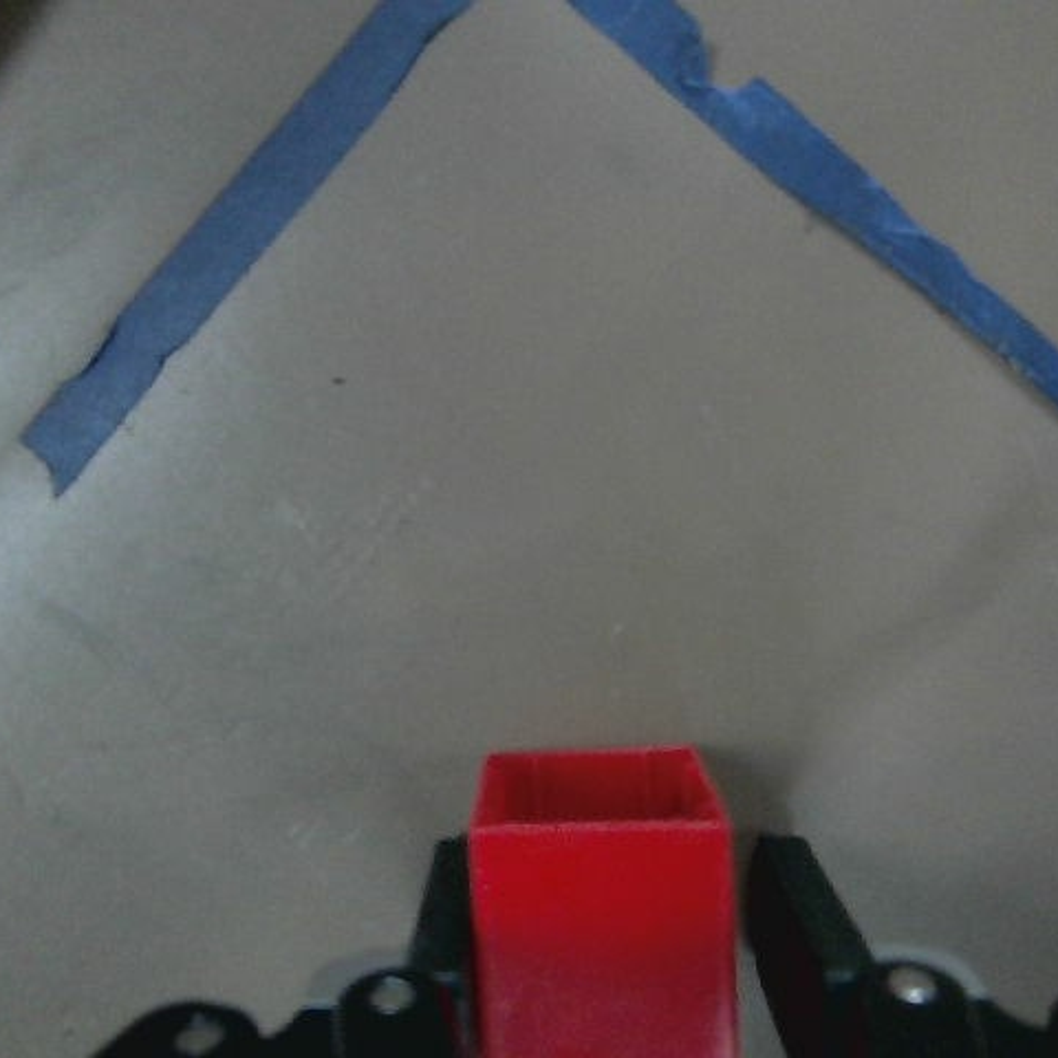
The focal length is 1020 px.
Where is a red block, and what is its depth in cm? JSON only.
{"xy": [600, 849], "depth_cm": 12.2}
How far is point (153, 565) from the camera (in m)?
0.150
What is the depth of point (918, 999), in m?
0.109
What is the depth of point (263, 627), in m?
0.150
